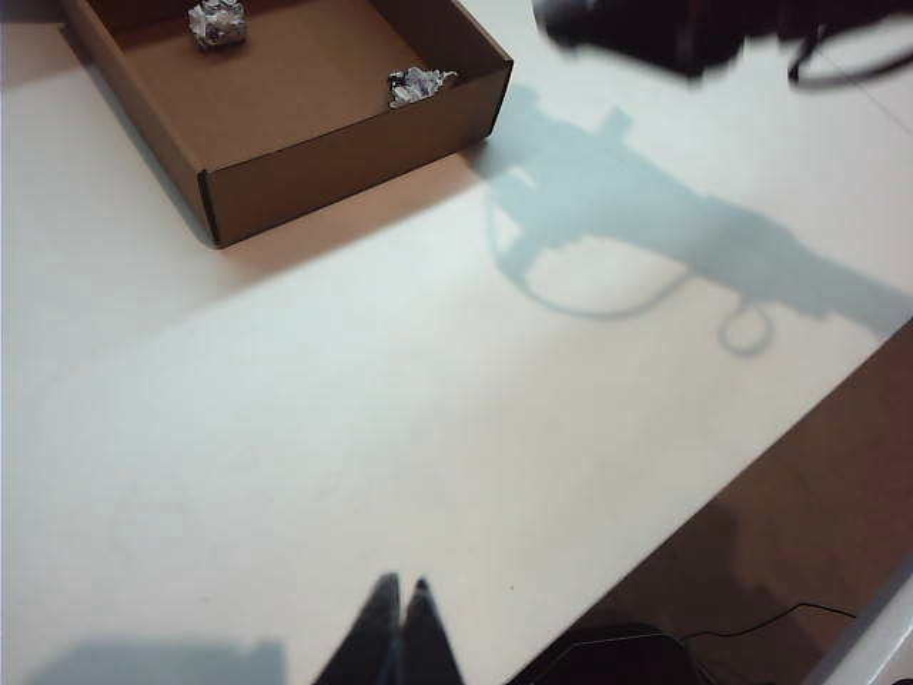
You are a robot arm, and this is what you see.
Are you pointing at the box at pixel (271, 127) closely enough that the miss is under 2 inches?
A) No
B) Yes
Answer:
A
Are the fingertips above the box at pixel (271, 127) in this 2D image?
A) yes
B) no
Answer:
B
